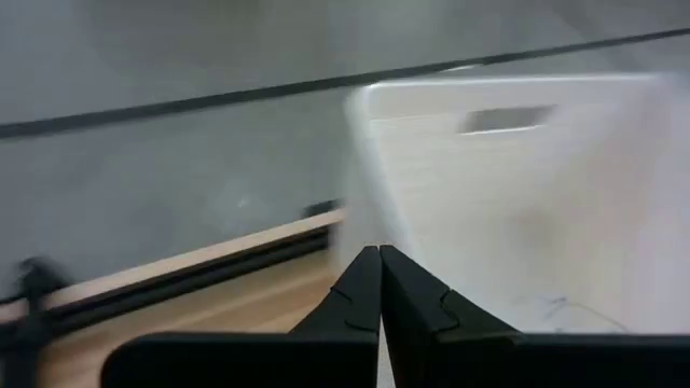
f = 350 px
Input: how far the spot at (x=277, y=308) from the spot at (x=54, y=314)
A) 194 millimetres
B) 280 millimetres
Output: A)
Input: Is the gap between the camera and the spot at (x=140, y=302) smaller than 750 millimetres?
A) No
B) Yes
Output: B)
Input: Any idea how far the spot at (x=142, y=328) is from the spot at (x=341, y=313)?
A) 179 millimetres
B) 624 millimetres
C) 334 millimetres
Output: C)
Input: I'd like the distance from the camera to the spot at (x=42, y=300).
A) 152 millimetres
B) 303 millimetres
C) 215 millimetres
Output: B)
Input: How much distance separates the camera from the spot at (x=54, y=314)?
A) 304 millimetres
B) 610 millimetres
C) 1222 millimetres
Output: A)
